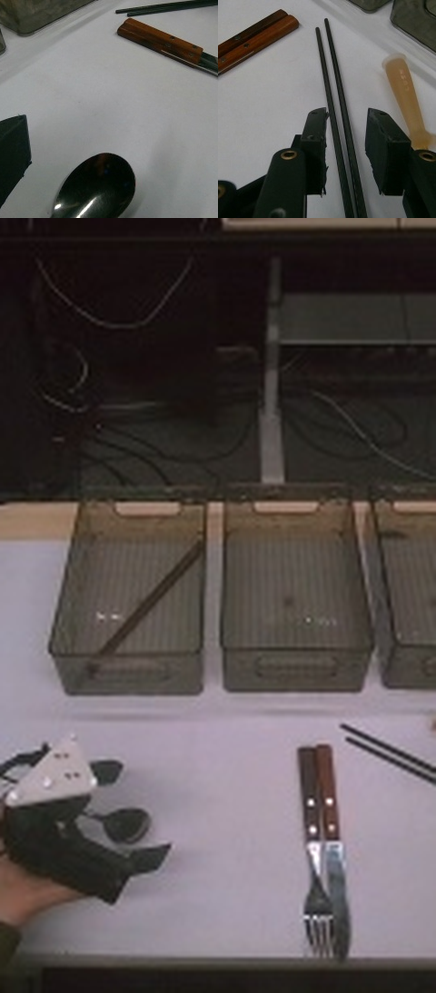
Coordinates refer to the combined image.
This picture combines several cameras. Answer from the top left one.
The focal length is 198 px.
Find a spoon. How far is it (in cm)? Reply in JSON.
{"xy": [97, 188], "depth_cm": 11.1}
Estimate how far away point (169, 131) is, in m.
0.158
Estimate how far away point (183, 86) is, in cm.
19.4
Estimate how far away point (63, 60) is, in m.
0.198
